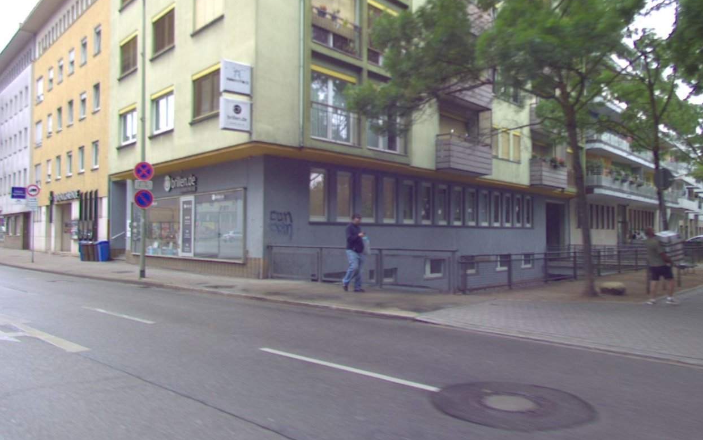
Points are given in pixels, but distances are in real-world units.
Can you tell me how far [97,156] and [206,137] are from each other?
14.3m

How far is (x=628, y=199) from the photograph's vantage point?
4057 centimetres

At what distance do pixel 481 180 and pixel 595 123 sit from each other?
7.59 meters

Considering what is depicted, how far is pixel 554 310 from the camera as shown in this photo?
10.7 meters

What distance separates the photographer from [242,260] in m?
17.6

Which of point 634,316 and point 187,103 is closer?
point 634,316

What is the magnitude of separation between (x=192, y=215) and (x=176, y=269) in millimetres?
2444

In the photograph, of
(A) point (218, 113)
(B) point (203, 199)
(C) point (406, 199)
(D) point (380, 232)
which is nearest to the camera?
(A) point (218, 113)

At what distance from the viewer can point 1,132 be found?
1942 inches

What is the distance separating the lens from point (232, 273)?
18.2m

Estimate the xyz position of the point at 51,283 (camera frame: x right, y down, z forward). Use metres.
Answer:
(-9.57, 1.96, 18.44)

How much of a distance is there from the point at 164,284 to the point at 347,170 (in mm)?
7164

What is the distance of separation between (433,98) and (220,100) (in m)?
6.84

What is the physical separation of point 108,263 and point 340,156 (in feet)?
50.1

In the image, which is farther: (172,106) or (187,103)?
(172,106)

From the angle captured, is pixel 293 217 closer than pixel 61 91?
Yes

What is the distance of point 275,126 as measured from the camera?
1601 cm

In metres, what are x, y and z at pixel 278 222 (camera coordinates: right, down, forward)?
(-2.20, 0.07, 17.25)

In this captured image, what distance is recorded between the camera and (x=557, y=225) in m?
36.3

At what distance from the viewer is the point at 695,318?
32.3 ft

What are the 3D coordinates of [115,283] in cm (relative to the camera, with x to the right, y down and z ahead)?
(-726, 187, 1767)

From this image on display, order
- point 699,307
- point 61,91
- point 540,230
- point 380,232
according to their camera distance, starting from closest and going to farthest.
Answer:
point 699,307 < point 380,232 < point 540,230 < point 61,91

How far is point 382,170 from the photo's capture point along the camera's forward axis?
20.8 metres
